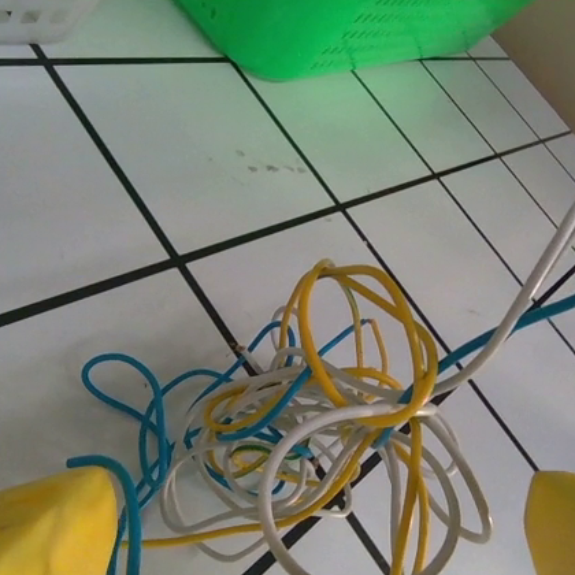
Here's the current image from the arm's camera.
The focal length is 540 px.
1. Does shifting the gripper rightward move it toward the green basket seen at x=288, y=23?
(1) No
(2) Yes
1
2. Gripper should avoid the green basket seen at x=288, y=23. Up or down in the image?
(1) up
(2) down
2
